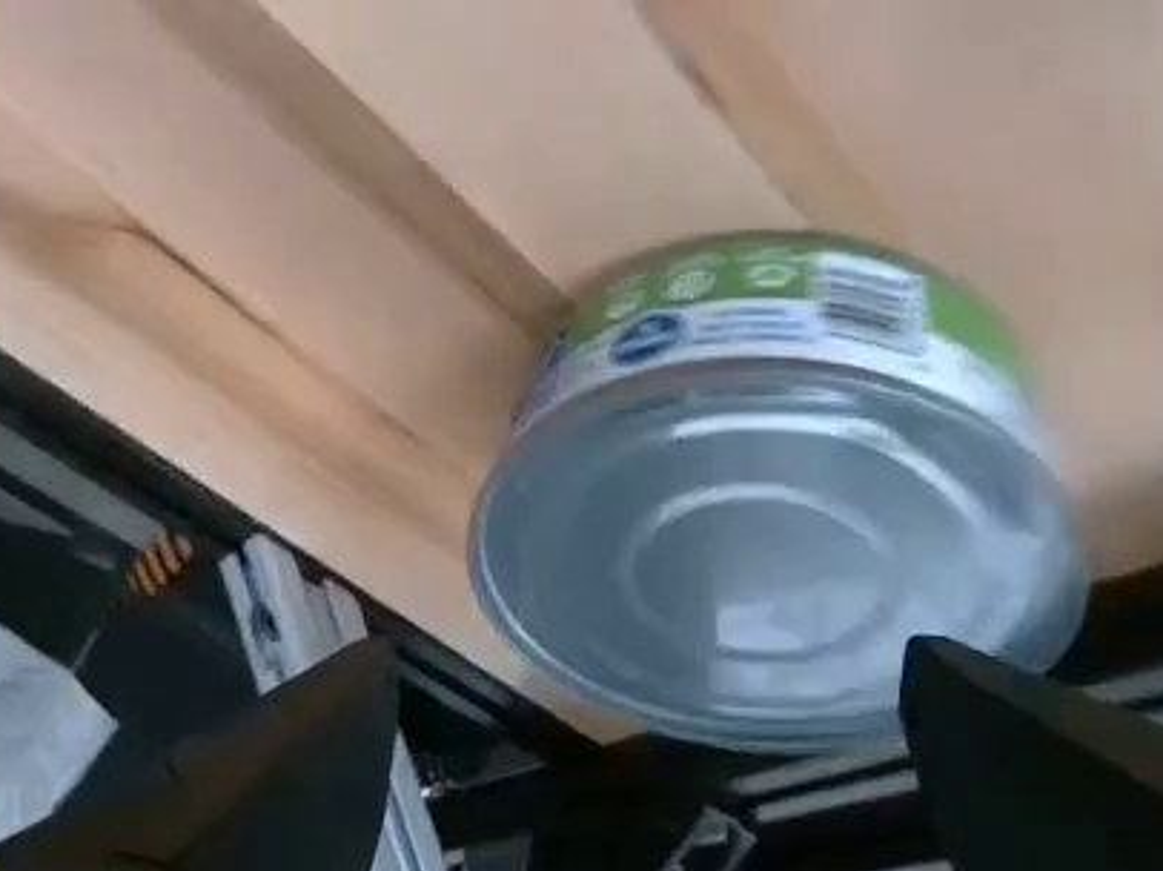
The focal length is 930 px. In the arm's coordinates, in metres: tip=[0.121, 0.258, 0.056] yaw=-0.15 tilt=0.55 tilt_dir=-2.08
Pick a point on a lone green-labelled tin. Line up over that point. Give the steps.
Lone green-labelled tin: at (789, 502)
Going straight down, the gripper lands at: (699, 493)
Error right in the picture ≈ 0.012 m
Error up in the picture ≈ 0.001 m
Picture right, in the arm's axes = (cos(yaw), sin(yaw)) = (cos(-0.15), sin(-0.15)) = (0.989, -0.149)
Picture up, in the arm's axes = (-sin(yaw), cos(yaw)) = (0.149, 0.989)
Move = error right × picture right + error up × picture up = 0.012 × (0.989, -0.149) + 0.001 × (0.149, 0.989) = (0.012, -0.001) m
New position = tip + move = (0.121, 0.258) + (0.012, -0.001) = (0.133, 0.257) m
Length of the move = √(0.012² + (-0.001)²) = 0.012 m
Lined up to begin with (within 0.02 m)? 0.012 < 0.02, so yes
